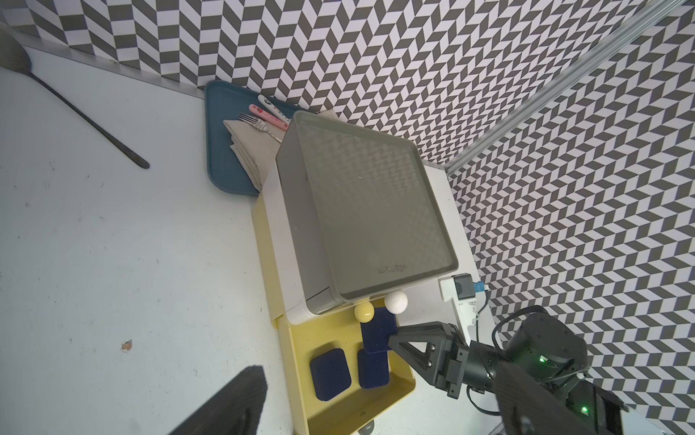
distance pixel (299, 351) and pixel (281, 292)
In millimeters, please.
116 mm.

Looking at this photo, is pixel (299, 351) or pixel (281, 292) farther from where the picture was taken?
Pixel (299, 351).

closer to camera: pixel (597, 407) or pixel (326, 15)?
Pixel (597, 407).

So how far away from us is pixel (467, 363) in this picture? In millimeters, please.
321 mm.

depth from camera for pixel (341, 39)
In millimeters, please.
438 mm.

How far away does pixel (130, 396) sit from the point where this was shot? In millimeters, please.
268 mm.

Tell me how far it is between pixel (341, 39) and pixel (467, 363). In millimeters, please.
531 mm.

